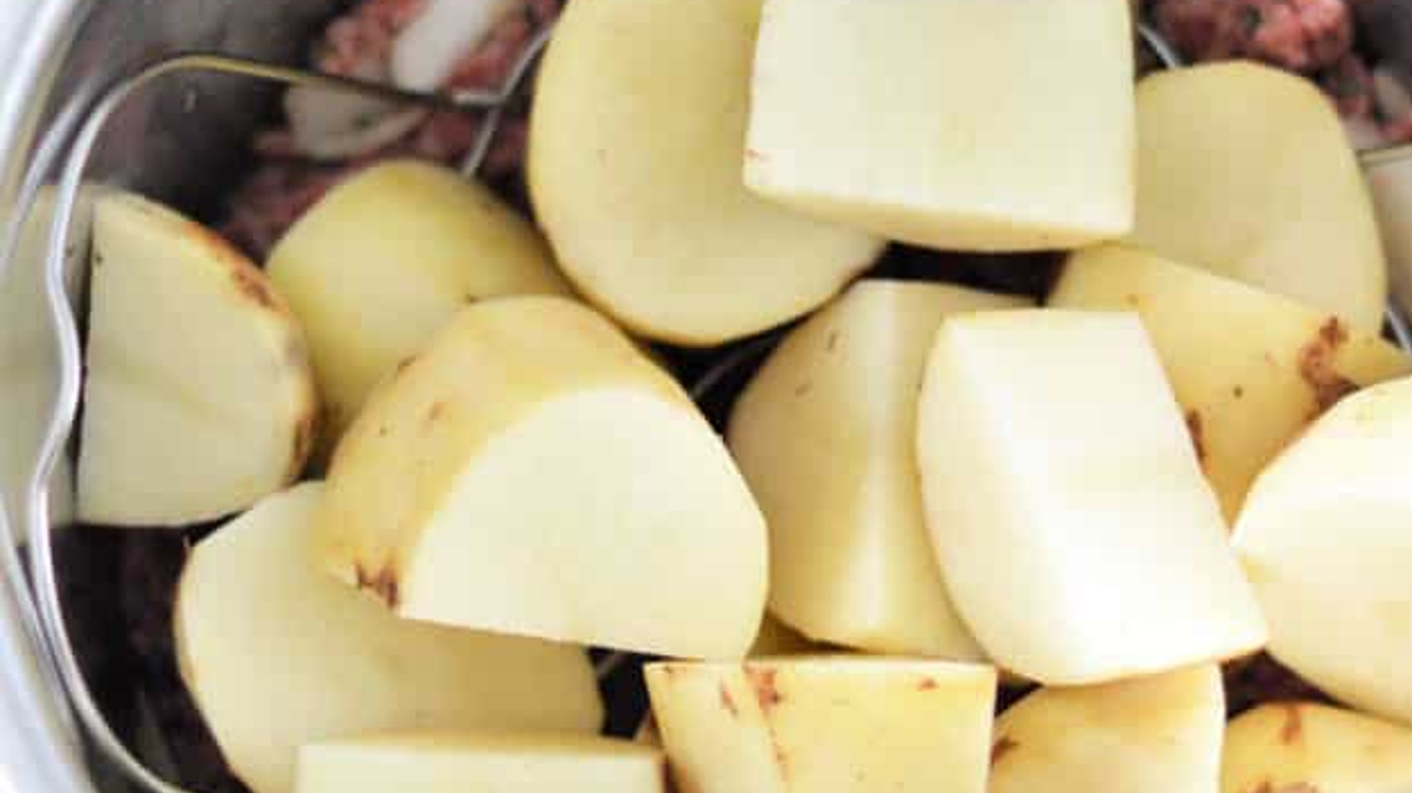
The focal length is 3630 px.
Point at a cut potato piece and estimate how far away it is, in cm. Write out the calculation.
Location: (547, 493)
Opposite edges: (353, 428), (766, 565)
Size in the image = √((766 − 353)² + (565 − 428)²) = 435 px
True size ≈ 5.9 cm
Depth = focal length × true size ÷ size in the image = 3630 × 5.9 ÷ 435 = 49.2 cm
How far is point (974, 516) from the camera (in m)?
0.493
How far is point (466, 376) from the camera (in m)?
0.491
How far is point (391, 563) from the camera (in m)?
0.484
